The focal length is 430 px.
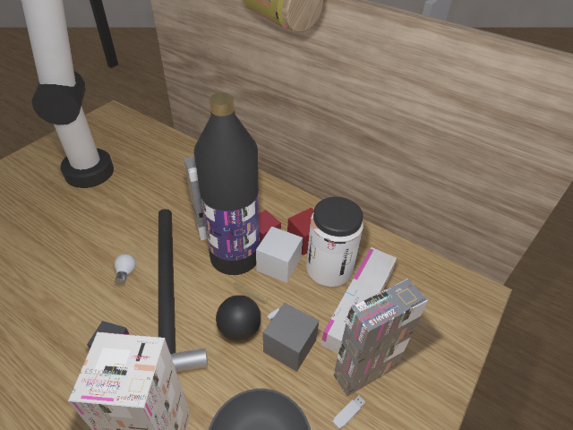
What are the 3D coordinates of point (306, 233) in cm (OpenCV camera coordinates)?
(3.4, 3.1, 74.0)

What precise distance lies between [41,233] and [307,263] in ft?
1.601

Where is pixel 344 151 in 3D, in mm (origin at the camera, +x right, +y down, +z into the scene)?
(136, -149, 1019)

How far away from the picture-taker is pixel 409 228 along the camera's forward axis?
41.08 inches

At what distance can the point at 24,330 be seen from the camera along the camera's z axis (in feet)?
2.144

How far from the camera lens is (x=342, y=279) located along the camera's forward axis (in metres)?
0.712

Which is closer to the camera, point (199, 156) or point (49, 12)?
point (199, 156)

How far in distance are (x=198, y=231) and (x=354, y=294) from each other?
0.305 m

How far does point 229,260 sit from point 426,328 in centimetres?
33.0

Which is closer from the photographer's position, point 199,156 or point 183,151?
point 199,156

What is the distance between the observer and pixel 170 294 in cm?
67.9

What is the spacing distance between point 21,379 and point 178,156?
52.1 centimetres

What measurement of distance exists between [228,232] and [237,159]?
13.5cm

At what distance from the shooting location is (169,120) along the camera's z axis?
258.9cm

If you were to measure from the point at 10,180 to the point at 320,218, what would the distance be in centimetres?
66.7

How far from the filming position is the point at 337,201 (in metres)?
0.669

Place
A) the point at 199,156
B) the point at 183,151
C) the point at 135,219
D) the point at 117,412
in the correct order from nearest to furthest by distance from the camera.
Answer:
the point at 117,412
the point at 199,156
the point at 135,219
the point at 183,151

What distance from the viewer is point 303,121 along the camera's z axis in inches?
40.75

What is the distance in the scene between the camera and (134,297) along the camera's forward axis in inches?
27.53

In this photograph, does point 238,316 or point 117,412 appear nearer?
point 117,412

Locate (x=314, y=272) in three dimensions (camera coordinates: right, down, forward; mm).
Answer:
(46, 95, 711)

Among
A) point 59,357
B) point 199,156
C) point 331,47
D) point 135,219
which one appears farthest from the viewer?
point 331,47

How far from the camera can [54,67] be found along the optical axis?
713mm
